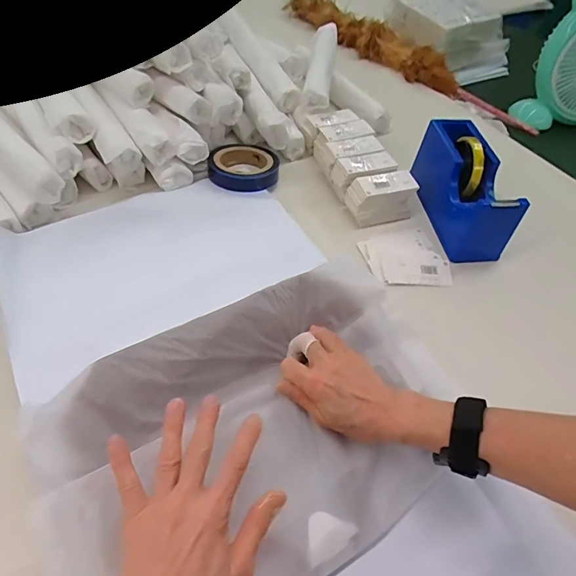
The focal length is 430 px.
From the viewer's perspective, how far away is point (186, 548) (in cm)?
26.3

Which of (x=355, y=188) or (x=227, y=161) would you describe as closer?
(x=355, y=188)

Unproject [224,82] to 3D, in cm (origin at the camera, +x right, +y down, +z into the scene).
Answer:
(-10.0, -32.2, 67.2)

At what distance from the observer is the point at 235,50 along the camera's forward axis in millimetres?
780

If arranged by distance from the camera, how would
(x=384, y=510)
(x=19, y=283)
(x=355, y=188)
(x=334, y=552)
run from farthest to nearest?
(x=355, y=188) → (x=19, y=283) → (x=384, y=510) → (x=334, y=552)

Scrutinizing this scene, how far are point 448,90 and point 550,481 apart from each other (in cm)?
83.3

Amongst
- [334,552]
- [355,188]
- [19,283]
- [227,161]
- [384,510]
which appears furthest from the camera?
[227,161]

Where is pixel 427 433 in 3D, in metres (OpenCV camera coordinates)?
(0.112, 0.117, 0.346)

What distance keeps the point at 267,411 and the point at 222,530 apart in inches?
5.24

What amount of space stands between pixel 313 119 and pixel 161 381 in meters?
0.510

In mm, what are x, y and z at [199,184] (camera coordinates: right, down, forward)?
(-133, -156, 645)

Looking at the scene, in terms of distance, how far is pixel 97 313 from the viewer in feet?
1.665

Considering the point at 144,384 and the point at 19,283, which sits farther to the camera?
the point at 19,283

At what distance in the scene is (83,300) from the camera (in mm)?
510

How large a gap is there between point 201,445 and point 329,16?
1.020 m

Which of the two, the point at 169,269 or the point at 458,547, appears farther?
the point at 169,269

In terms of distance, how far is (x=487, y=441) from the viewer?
320 millimetres

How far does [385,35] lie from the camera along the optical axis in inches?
36.94

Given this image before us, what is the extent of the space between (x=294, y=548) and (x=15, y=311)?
38.3cm

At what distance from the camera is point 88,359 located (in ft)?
1.554

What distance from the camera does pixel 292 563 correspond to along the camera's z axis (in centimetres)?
33.8

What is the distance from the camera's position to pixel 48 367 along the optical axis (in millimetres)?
453

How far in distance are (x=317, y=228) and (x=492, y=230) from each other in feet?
0.789
